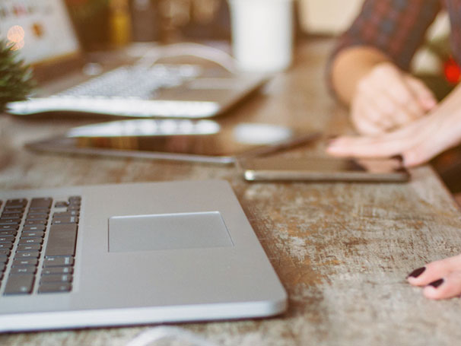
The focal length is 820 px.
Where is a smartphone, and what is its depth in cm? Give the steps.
Pixel: (324, 169)
Endpoints: (236, 165), (408, 171)
Apparent span = sqrt((408 - 236)^2 + (171 - 165)^2) = 172 px
True span: about 14.1 cm
Depth = focal length * true span / apparent span = 820 * 14.1 / 172 = 67.2 cm
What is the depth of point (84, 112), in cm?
89.7
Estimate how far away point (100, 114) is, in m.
0.90
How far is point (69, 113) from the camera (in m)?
0.91
